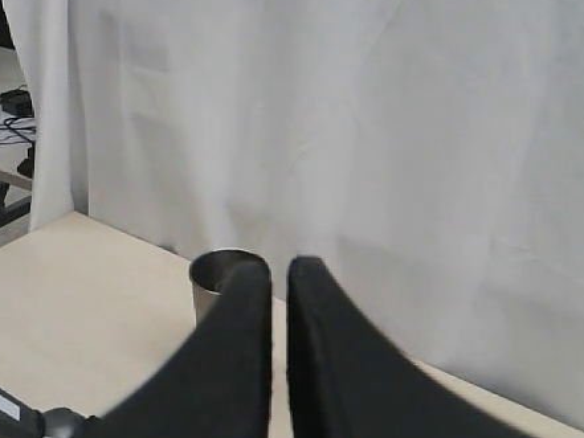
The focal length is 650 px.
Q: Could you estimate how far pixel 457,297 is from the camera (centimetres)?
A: 77.0 cm
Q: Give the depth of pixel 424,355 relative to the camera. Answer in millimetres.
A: 837 mm
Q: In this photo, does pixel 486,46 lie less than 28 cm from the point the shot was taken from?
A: no
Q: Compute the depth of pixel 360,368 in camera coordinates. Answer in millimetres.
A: 80 mm
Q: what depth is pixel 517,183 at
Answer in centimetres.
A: 66.9 cm
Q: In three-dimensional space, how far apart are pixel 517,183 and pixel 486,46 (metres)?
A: 0.141 m
